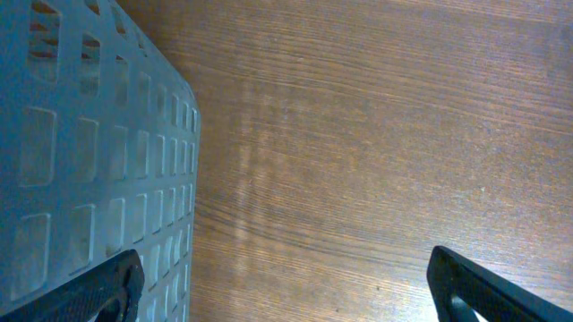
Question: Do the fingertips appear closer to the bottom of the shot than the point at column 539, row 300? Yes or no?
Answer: No.

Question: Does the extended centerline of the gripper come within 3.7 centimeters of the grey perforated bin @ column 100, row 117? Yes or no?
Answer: no

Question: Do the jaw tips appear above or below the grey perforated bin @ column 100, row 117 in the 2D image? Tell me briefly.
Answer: In the 2D image, the jaw tips are below the grey perforated bin @ column 100, row 117.

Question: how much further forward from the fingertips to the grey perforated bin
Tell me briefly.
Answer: Approximately 5.4 centimeters.

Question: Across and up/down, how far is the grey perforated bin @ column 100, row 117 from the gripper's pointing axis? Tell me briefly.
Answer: You'd move 8.3 centimeters left and 3.3 centimeters up.

